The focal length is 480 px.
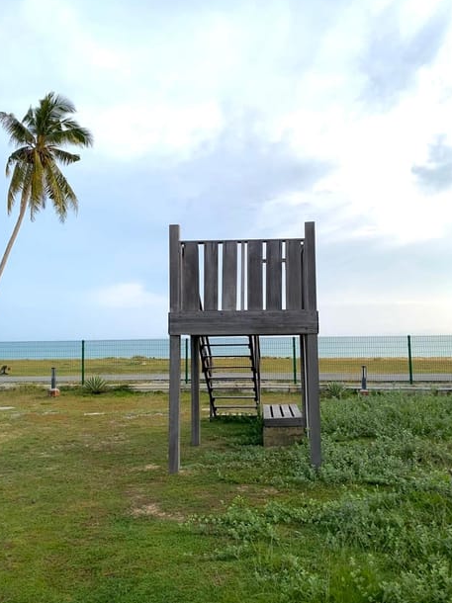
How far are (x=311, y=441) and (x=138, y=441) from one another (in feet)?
9.42

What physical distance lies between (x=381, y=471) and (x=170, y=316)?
2.71m

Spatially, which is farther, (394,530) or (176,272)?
(176,272)

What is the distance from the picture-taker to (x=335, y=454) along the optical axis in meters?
5.32

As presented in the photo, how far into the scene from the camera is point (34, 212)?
18.3 meters

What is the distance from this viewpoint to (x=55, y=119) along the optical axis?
17.9 metres

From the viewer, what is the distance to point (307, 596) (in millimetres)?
2285

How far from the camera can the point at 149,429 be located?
788cm

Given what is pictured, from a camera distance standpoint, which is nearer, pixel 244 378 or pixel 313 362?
pixel 313 362

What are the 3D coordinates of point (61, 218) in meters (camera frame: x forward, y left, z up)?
(19.04, 6.52, 3.28)

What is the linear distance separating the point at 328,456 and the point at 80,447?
3.42 metres

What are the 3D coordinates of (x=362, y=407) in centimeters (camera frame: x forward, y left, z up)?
(846, -241, -188)

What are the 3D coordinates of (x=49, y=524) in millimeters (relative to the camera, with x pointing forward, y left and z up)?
(3647, 1339, -1697)

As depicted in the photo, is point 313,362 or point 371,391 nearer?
point 313,362

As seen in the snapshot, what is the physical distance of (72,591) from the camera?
8.35 feet

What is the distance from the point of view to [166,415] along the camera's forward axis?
372 inches

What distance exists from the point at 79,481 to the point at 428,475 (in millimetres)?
3344

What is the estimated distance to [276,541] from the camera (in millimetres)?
3090

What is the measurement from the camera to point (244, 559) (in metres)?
2.82

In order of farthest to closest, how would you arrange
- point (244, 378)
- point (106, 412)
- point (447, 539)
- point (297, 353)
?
1. point (297, 353)
2. point (106, 412)
3. point (244, 378)
4. point (447, 539)

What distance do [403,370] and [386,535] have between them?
12.9 meters

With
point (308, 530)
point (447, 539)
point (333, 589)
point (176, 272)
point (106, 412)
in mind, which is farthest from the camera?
point (106, 412)

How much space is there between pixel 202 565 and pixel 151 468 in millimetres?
2727
